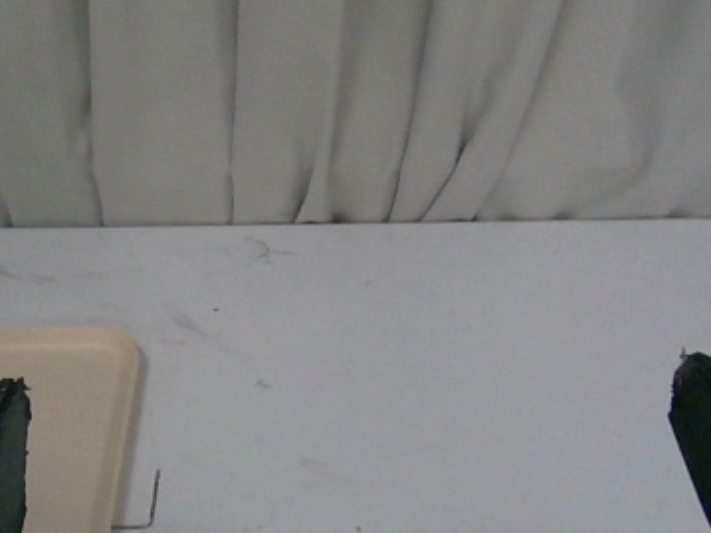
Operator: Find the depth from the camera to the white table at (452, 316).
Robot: I'd say 0.549 m.
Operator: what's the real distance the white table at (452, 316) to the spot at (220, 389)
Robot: Best guess: 0.169 m.
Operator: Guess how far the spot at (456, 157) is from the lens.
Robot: 0.593 m.
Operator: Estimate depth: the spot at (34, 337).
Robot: It's 0.484 m away.
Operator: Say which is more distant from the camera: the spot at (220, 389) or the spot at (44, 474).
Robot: It's the spot at (220, 389).
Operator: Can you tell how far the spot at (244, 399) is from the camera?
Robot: The spot at (244, 399) sits about 0.470 m away.
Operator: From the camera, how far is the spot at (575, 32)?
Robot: Depth: 0.537 m.
